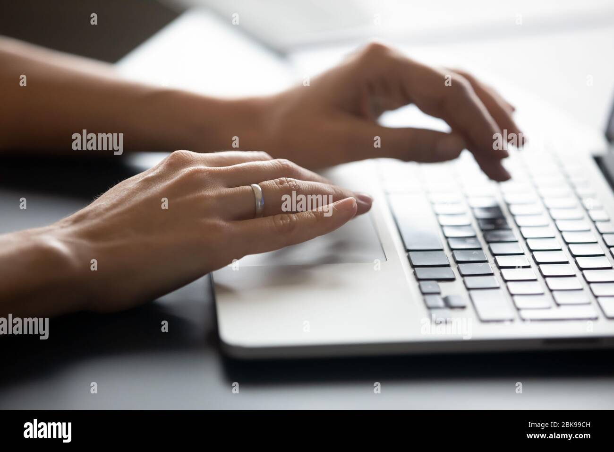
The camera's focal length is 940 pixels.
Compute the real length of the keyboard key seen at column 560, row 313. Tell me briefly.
close to 3.7 centimeters
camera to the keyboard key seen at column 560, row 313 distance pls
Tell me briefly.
Somewhere near 45.6 centimeters.
